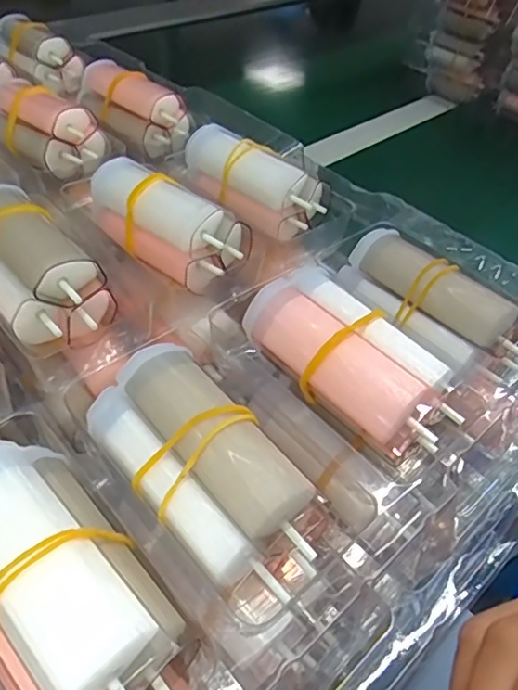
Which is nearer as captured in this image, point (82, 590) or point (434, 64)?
point (82, 590)

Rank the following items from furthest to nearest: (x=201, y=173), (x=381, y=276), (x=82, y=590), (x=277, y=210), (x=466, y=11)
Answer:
(x=466, y=11)
(x=201, y=173)
(x=277, y=210)
(x=381, y=276)
(x=82, y=590)

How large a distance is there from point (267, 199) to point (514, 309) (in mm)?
107

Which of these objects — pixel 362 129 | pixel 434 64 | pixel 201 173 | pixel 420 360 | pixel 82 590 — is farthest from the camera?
pixel 362 129

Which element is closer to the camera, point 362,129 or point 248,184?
point 248,184

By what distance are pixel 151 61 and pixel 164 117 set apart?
3.886 ft

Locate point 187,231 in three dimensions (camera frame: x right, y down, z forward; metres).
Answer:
(-0.026, -0.041, 0.198)

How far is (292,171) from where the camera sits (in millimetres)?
229

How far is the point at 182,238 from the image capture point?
0.652 feet

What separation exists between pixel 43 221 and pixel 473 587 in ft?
0.640

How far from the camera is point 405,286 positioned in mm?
196

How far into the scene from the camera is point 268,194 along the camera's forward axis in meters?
0.231

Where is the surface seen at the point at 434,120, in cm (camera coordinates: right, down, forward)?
(21.1, -27.1, 65.8)

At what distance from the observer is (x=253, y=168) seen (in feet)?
0.768

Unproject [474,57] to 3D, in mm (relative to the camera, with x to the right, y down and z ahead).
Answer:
(236, -316, 599)

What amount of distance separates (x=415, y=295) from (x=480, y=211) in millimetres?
572

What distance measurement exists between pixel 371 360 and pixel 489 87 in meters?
0.583

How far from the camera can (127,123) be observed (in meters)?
0.284

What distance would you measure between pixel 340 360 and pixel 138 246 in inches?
3.95

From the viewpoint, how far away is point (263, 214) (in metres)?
0.237

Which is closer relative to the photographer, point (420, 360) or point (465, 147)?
point (420, 360)

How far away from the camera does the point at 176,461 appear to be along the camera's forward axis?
13.9cm

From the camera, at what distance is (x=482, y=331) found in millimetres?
179
